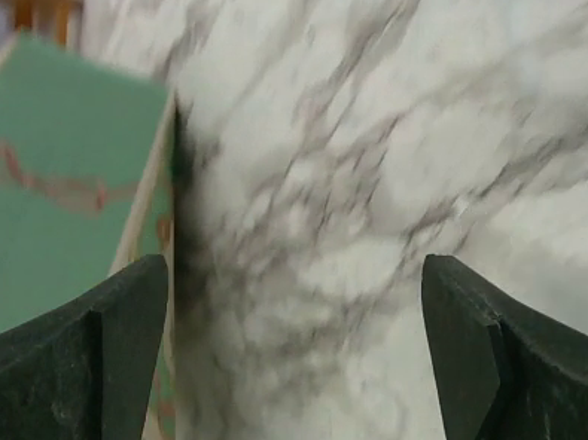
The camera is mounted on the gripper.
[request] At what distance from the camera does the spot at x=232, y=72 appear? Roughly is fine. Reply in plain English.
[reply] It's about 15in away.
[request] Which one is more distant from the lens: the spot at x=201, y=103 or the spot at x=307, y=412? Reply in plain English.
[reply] The spot at x=201, y=103.
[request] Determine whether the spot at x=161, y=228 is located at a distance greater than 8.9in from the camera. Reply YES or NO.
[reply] YES
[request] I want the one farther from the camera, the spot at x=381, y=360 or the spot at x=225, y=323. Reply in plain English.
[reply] The spot at x=225, y=323 is more distant.
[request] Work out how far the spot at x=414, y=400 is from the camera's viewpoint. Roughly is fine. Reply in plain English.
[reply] 10in, roughly.
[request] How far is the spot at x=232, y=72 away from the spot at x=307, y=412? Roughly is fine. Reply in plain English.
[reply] 8in
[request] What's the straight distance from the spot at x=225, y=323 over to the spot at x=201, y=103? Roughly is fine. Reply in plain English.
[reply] 6in
